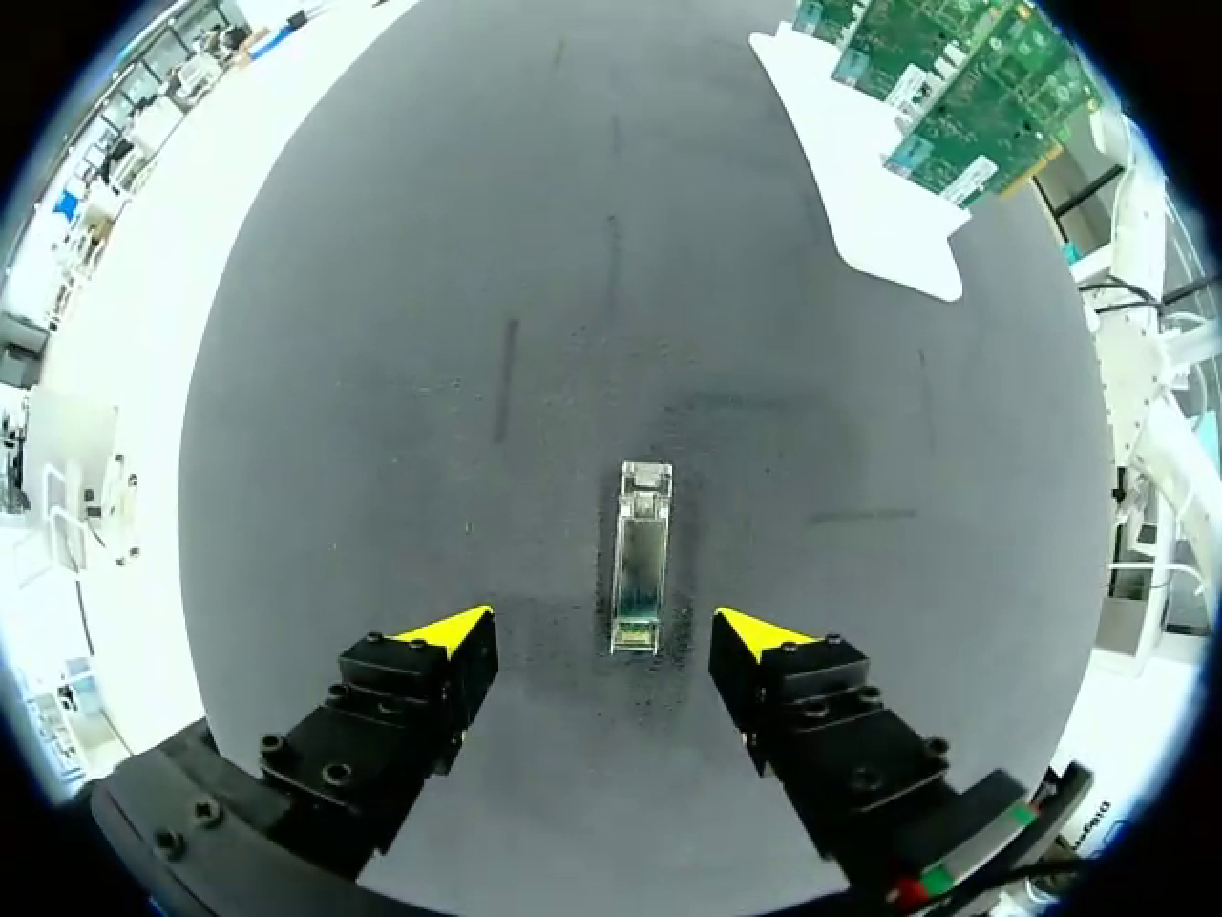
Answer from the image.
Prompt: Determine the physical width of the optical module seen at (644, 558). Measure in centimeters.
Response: It's about 1.5 centimeters across.

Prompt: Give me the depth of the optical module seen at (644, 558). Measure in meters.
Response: Depth: 0.115 meters.

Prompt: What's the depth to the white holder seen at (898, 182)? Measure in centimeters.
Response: 13.8 centimeters or so.

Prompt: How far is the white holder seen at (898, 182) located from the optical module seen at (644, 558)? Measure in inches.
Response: Roughly 9.3 inches in a straight line.

